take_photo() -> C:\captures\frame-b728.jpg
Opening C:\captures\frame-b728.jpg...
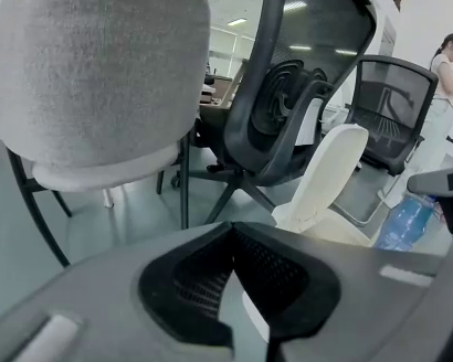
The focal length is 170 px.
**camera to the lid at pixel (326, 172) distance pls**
Approx. 29.8 centimetres.

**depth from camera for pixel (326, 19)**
Approx. 27.1 centimetres.

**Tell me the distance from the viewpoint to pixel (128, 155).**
Approx. 24.5 centimetres.

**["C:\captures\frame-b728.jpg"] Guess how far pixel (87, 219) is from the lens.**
Approx. 65.9 centimetres.

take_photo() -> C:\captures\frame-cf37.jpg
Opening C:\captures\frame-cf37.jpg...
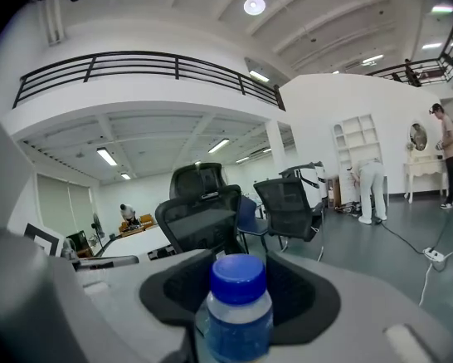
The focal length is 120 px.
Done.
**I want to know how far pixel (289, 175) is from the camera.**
Approx. 228.5 centimetres.

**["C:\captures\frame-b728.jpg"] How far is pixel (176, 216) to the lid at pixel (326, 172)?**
Approx. 70.0 centimetres.

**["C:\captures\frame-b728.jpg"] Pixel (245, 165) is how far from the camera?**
Approx. 49.6 centimetres.

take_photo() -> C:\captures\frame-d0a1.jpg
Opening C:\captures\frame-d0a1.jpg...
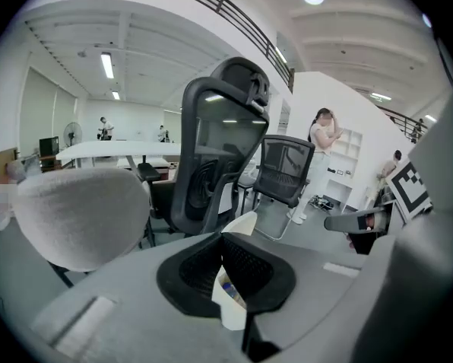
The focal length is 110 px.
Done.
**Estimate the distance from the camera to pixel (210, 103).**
Approx. 31.5 centimetres.

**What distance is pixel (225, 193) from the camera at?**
Approx. 55.6 centimetres.

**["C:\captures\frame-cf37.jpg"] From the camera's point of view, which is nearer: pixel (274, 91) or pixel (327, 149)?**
Pixel (327, 149).

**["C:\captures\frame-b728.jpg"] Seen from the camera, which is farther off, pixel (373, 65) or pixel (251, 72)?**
Pixel (373, 65).

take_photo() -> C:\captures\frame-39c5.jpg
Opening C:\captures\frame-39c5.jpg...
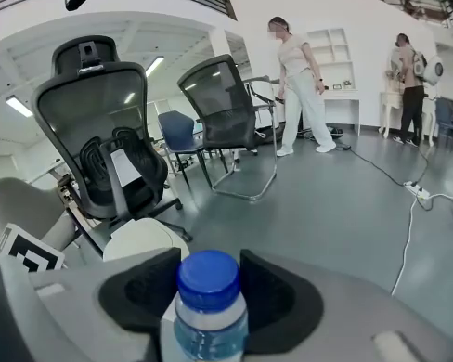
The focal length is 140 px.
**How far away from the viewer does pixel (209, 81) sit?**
Approx. 76.6 centimetres.

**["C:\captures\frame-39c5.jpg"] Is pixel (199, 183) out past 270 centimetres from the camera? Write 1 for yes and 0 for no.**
0

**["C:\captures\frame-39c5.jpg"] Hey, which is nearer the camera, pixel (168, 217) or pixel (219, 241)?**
Pixel (219, 241).

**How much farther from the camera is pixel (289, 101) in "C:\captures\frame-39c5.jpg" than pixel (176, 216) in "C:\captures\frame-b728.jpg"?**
65.4 centimetres.

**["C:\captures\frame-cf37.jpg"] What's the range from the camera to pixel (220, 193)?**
Approx. 66.9 centimetres.

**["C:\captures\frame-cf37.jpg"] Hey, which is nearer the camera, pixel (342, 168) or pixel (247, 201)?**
Pixel (247, 201).

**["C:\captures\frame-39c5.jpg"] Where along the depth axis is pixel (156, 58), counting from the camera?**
Approx. 233.7 centimetres.

